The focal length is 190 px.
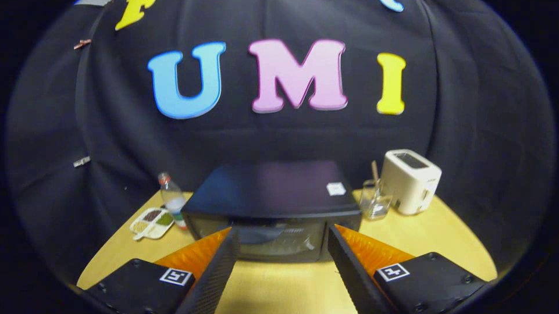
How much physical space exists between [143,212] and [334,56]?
3.315 ft

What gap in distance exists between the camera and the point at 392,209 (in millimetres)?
515

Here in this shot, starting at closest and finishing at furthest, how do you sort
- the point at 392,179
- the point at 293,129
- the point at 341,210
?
the point at 341,210
the point at 392,179
the point at 293,129

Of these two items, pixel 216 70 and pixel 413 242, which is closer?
pixel 413 242

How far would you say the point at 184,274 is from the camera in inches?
2.65

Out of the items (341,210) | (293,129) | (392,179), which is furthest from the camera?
(293,129)

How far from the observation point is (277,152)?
2.548 feet

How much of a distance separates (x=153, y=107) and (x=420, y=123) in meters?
1.287

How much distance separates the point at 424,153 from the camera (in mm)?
766

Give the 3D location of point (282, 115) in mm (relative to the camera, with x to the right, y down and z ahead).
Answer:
(11, -186, 719)

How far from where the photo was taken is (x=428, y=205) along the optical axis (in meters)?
0.435

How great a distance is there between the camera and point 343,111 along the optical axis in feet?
2.324

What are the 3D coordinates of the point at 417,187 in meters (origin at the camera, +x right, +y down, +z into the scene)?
(0.386, 0.105, 0.415)

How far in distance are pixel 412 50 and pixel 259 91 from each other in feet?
2.536

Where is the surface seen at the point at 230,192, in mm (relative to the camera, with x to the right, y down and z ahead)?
(-102, 87, 378)

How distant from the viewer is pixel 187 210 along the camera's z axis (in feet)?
1.017

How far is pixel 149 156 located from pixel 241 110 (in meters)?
0.539

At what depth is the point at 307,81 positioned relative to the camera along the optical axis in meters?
0.660

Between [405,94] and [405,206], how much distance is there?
1.866 ft

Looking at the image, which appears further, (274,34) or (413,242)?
(274,34)

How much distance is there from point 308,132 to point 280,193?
0.439 m

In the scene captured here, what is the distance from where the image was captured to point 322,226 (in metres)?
0.295
